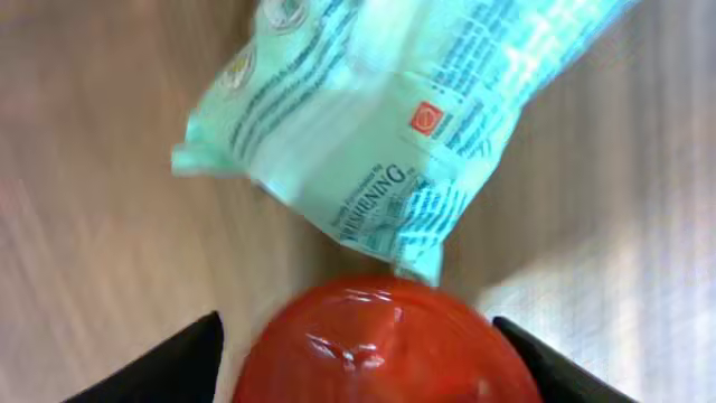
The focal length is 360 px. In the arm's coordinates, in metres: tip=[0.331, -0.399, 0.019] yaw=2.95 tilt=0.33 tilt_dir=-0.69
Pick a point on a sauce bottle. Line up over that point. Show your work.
Sauce bottle: at (375, 347)
Going straight down, the gripper lands at: (353, 333)
Offset right in the picture ≈ 0.009 m
Offset up in the picture ≈ 0.008 m, after correcting for the viewing angle (in raw pixels, the point is below the landing spot)
Picture right, in the arm's axes = (cos(yaw), sin(yaw)) = (cos(2.95), sin(2.95)) = (-0.982, 0.190)
Picture up, in the arm's axes = (-sin(yaw), cos(yaw)) = (-0.190, -0.982)
Move = offset right × picture right + offset up × picture up = 0.009 × (-0.982, 0.190) + 0.008 × (-0.190, -0.982) = (-0.010, -0.006) m
New position = tip + move = (0.331, -0.399) + (-0.010, -0.006) = (0.321, -0.405) m
Length of the move = √((-0.010)² + (-0.006)²) = 0.012 m
Already lined up (within 0.02 m)? 0.012 < 0.02, so yes
